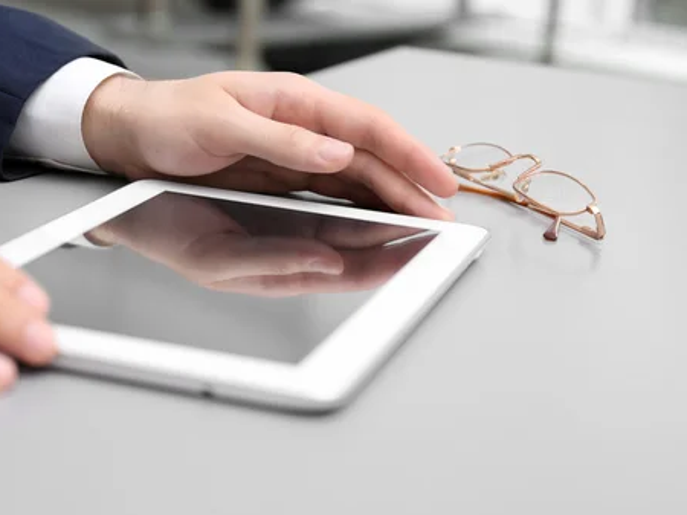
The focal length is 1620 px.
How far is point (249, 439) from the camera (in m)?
0.62
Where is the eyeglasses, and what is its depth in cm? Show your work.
Location: (528, 187)
Opposite edges: (449, 150), (603, 223)
Span in pixels = sqrt((603 - 449)^2 + (223 - 150)^2) = 170 px
Actual span ≈ 9.6 cm
Depth = focal length * actual span / span in pixels = 1620 * 9.6 / 170 = 91.5 cm
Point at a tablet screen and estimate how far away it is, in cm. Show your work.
Location: (225, 274)
Opposite edges: (32, 277), (432, 237)
Span in pixels = sqrt((432 - 32)^2 + (277 - 237)^2) = 402 px
Actual span ≈ 18.1 cm
Depth = focal length * actual span / span in pixels = 1620 * 18.1 / 402 = 72.9 cm
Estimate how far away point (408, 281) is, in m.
0.73
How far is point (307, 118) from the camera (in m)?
0.87
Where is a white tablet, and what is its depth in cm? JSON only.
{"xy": [237, 291], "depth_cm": 71.1}
